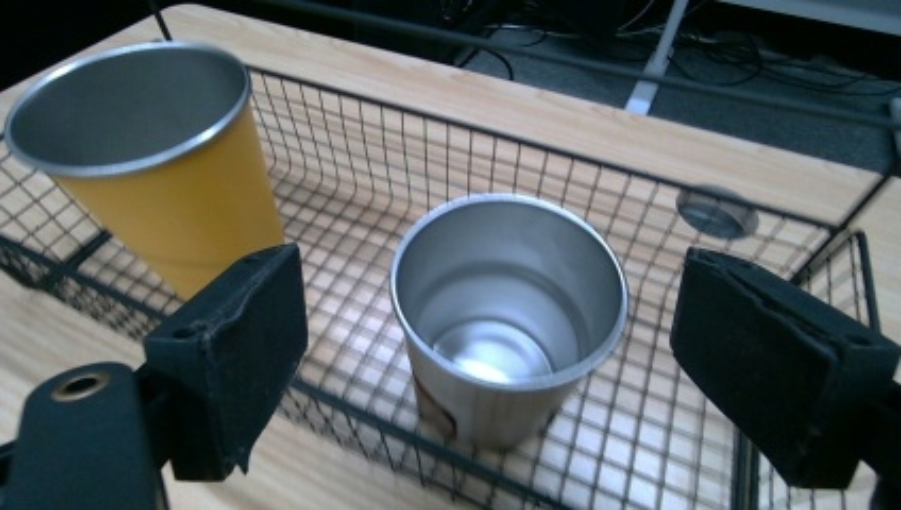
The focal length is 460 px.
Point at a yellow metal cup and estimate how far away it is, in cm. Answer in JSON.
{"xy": [132, 124], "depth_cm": 21.4}
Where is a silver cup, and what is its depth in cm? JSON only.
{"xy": [511, 292], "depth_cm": 21.9}
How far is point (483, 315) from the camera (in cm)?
23.2
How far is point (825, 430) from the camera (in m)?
0.062
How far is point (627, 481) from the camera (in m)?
0.194
